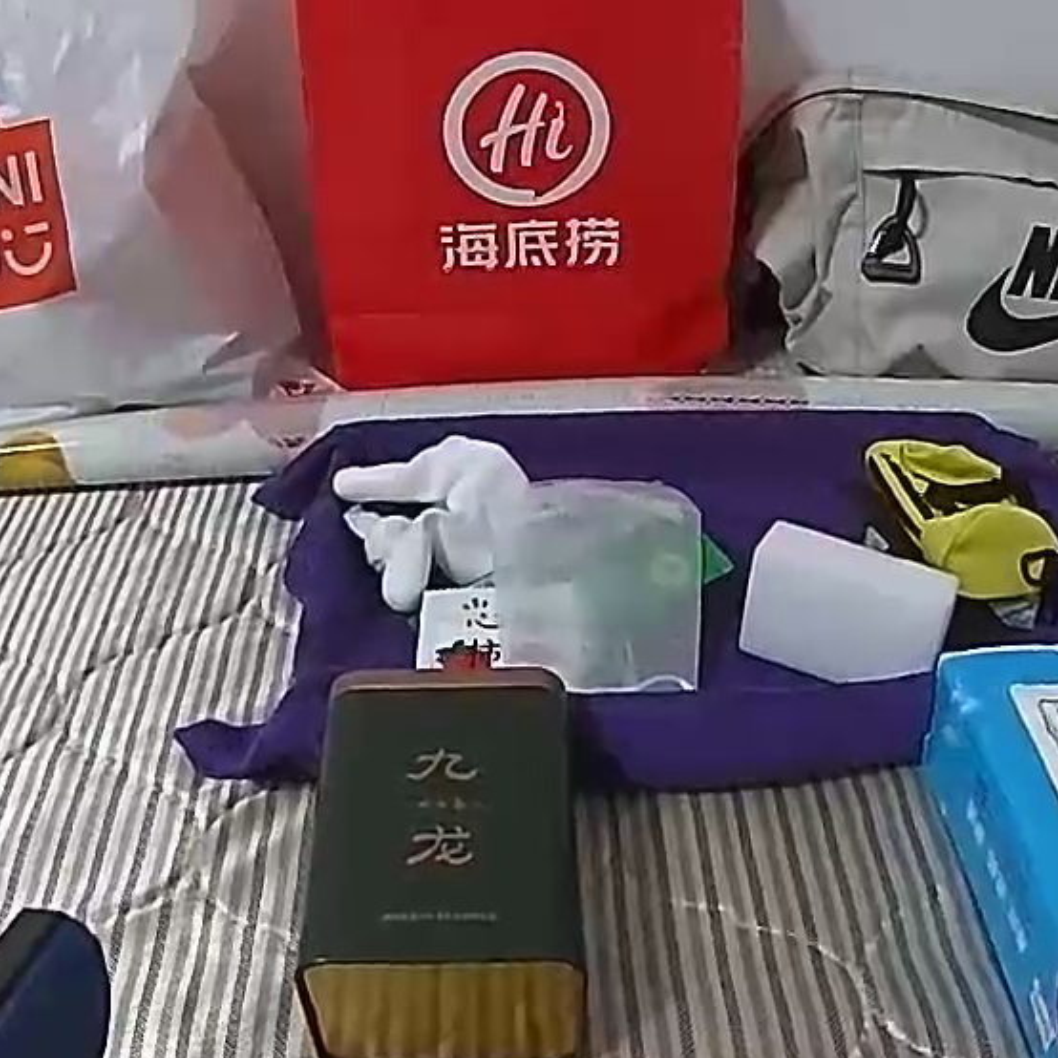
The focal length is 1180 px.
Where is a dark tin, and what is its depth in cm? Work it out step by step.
Location: (444, 858)
Opposite edges: (304, 868), (577, 863)
Span in pixels = √((577 - 304)² + (868 - 863)²) = 273 px
Actual span ≈ 7.8 cm
Depth = focal length · actual span / span in pixels = 1180 · 7.8 / 273 = 33.7 cm
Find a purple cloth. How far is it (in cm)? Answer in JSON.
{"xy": [755, 732], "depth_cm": 41.7}
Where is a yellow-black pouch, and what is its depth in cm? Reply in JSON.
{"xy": [957, 518], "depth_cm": 46.9}
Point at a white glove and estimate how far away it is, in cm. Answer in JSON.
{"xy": [423, 497], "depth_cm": 50.3}
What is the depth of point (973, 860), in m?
0.382
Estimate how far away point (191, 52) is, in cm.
50.3
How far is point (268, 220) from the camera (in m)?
0.611
